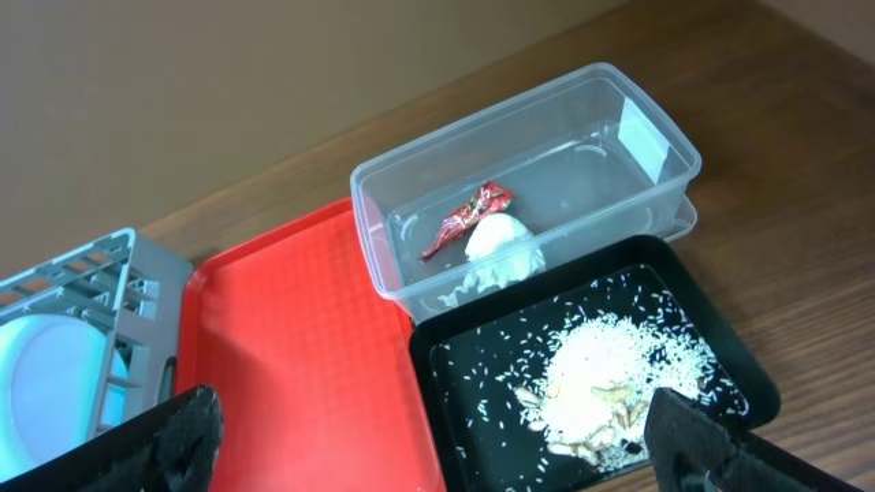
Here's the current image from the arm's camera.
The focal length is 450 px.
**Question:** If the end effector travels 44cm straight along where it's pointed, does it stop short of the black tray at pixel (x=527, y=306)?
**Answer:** no

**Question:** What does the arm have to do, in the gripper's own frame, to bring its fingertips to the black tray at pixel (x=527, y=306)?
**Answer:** right by 95mm; down by 180mm; forward by 323mm

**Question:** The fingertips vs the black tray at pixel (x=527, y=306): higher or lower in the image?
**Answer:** lower

